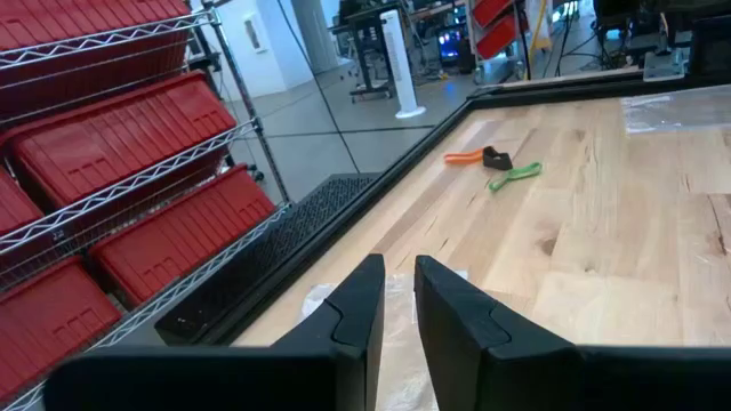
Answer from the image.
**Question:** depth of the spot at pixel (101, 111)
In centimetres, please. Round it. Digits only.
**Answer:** 98

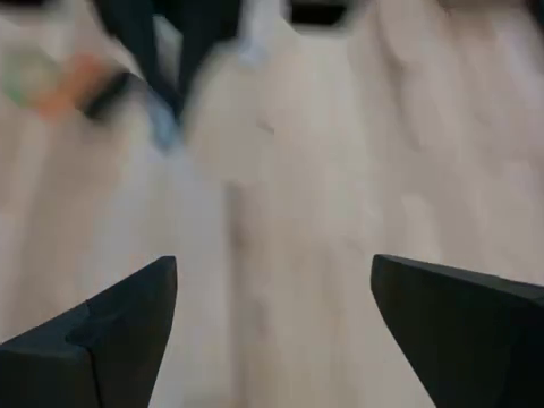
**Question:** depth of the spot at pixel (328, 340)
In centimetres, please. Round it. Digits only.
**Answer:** 28

